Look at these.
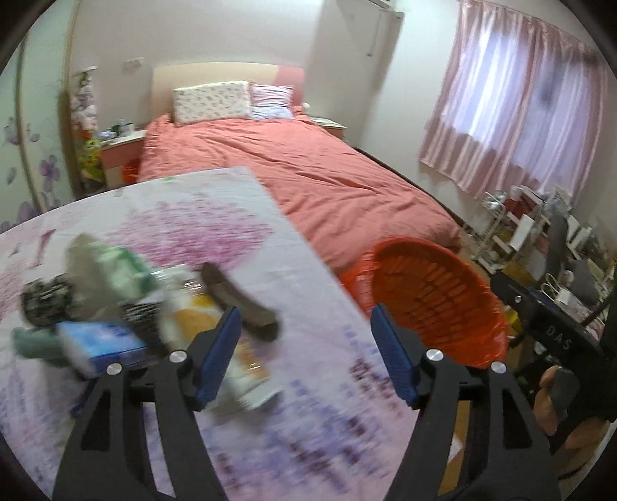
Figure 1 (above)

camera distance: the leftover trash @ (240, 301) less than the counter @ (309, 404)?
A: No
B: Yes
A
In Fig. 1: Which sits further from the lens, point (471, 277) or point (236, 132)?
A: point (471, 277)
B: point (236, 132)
B
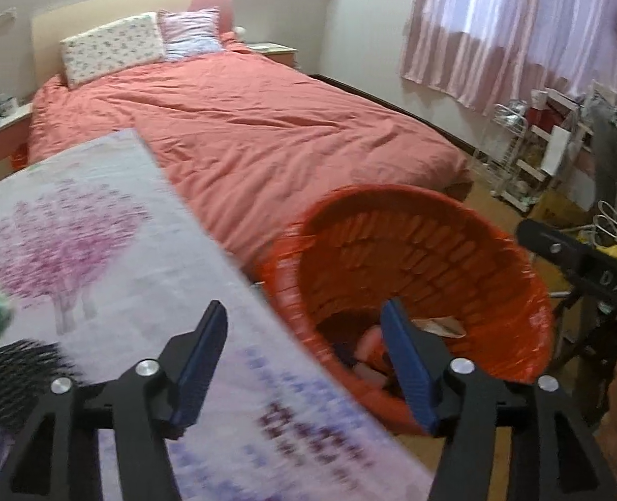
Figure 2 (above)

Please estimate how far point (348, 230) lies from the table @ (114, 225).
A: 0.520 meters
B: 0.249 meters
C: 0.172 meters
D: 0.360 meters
B
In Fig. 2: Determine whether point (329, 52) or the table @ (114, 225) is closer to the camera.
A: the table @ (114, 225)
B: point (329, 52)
A
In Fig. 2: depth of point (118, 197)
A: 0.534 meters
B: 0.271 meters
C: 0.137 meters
B
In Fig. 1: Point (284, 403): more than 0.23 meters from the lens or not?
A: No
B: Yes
A
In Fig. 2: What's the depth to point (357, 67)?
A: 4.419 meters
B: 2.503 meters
B
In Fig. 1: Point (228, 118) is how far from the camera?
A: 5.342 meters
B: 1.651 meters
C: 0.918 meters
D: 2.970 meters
B
